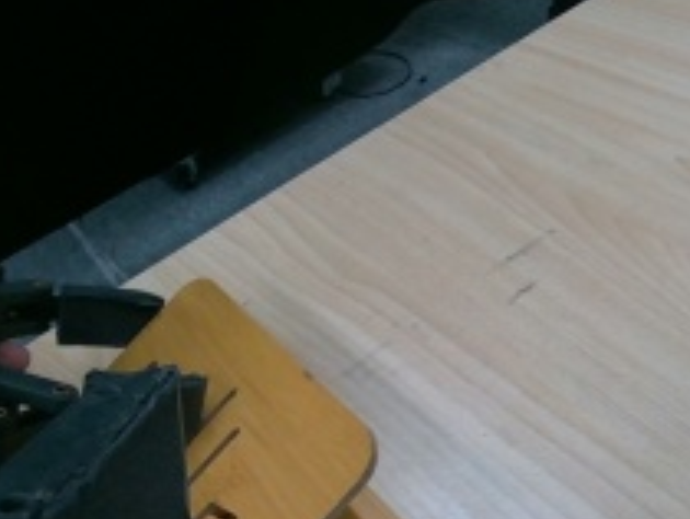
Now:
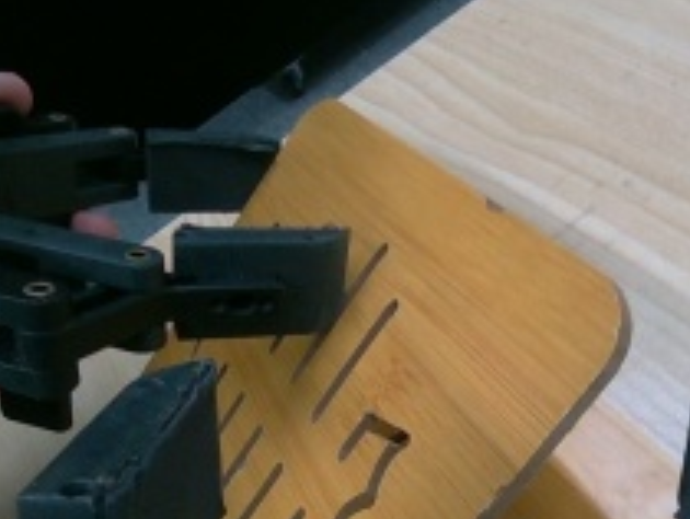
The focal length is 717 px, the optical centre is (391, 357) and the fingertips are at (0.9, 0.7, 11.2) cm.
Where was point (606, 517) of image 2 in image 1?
out of view
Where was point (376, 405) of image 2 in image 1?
[217, 497]
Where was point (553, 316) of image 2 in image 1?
[334, 448]
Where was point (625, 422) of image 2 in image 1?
[387, 509]
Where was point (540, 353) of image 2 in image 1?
[324, 469]
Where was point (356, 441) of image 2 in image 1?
out of view
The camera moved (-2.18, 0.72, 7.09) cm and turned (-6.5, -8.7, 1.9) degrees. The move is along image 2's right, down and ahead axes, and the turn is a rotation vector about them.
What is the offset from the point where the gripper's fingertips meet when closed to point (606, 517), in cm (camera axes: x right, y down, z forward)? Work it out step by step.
Same point in image 1: out of view, so can't triangulate
Depth ≈ 17.0 cm
Right of the camera = (x - centre x) · depth / focal length = (606 - 391) · 17.0 / 717 = 5.1 cm
Down from the camera = (y - centre y) · depth / focal length = (517 - 357) · 17.0 / 717 = 3.8 cm
From the fingertips = (right, down, depth) - fingertips = (5.1, 3.8, 17.0) - (0.9, 0.7, 11.2) = (4.2, 3.1, 5.8) cm
Between the fingers? no
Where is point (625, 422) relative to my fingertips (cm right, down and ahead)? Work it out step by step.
Same point in image 1: (387, 509)
Lens distortion: small
Corrected for the turn = (387, 509) rotated by (6.5, 8.7, -1.9) degrees = (500, 425)
Disparity in x = 500 - 625 = -125 px
Pixels from centre = 500 - 391 = 109 px
Depth = (focal length · move right - pixels from centre · move ahead) / disparity = (717 · (-2.18) - 109 · 7.09) / (-125) = (-1563.06 - 772.81) / (-125) = -2335.87 / (-125) = 18.7 cm
Right of the camera = (x - centre x) · depth / focal length = (625 - 391) · 18.7 / 717 = 6.1 cm
Down from the camera = (y - centre y) · depth / focal length = (422 - 357) · 18.7 / 717 = 1.7 cm
From the fingertips = (right, down, depth) - fingertips = (6.1, 1.7, 18.7) - (0.9, 0.7, 11.2) = (5.2, 1.0, 7.5) cm
Between the fingers? no
